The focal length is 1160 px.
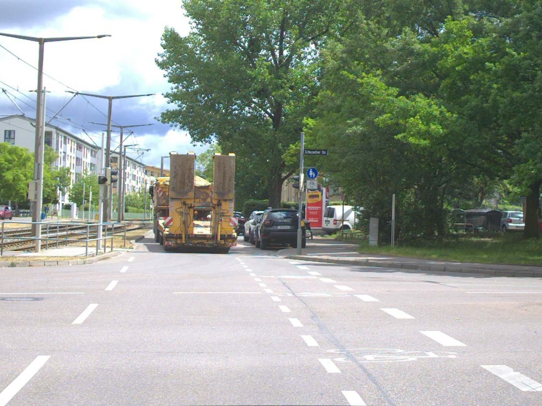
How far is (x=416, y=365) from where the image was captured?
1092 centimetres

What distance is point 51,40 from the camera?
56.5m

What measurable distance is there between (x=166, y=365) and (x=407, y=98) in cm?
3429

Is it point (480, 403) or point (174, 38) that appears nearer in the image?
point (480, 403)

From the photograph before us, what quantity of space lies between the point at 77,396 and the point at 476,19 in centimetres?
3385

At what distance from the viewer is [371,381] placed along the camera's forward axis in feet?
32.5

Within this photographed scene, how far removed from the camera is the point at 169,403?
8722 millimetres

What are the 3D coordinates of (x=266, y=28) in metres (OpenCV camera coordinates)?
(-0.27, -11.40, 76.28)

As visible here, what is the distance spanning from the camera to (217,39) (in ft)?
258

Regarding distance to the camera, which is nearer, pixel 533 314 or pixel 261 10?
pixel 533 314

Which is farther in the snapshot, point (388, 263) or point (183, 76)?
point (183, 76)

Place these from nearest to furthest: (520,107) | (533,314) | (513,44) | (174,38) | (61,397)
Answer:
(61,397) → (533,314) → (520,107) → (513,44) → (174,38)

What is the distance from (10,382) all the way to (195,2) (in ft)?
231

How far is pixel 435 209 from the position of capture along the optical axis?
44.0m

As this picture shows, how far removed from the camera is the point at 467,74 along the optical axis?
38912 millimetres

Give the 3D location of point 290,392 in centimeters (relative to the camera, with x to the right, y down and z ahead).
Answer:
(16, 151, 930)

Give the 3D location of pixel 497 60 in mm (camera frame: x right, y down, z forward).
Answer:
(7600, -4777, 38948)

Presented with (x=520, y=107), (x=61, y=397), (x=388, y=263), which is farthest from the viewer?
(x=520, y=107)

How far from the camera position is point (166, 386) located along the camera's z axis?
9.41 m

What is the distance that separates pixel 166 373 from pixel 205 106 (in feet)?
218

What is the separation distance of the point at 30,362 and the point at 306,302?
304 inches

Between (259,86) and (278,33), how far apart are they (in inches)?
146

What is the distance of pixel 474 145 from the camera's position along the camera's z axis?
1453 inches
